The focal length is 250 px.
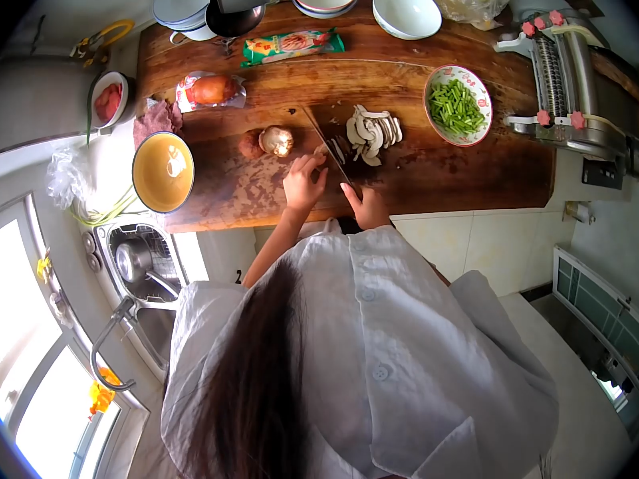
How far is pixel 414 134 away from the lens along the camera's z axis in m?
0.467

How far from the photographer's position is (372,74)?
419 mm

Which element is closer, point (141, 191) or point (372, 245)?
point (372, 245)

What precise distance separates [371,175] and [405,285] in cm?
34.1

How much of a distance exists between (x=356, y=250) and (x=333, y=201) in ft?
0.834

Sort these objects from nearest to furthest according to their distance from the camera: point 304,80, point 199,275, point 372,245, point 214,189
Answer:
point 372,245
point 304,80
point 214,189
point 199,275

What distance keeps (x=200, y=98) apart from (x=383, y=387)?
0.532 metres

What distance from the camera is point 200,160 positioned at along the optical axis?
48.8 cm

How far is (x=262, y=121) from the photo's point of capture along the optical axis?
45.7cm

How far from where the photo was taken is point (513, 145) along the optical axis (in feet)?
1.528

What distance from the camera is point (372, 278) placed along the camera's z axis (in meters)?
0.237

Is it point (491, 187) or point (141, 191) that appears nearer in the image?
point (141, 191)

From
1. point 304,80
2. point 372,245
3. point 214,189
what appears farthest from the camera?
point 214,189

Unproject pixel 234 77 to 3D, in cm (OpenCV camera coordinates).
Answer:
(-17.0, -31.9, 38.7)

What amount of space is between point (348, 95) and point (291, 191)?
236mm

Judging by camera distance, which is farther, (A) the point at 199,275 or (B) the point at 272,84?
(A) the point at 199,275

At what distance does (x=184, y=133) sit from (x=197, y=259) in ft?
1.150

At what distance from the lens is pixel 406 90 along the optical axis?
0.435 meters

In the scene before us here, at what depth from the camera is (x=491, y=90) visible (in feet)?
1.352

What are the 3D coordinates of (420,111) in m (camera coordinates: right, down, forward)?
(0.221, -0.282, 0.454)

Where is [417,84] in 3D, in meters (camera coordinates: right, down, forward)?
(0.212, -0.339, 0.428)

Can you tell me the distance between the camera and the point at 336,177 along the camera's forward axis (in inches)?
20.32

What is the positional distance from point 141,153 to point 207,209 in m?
0.207
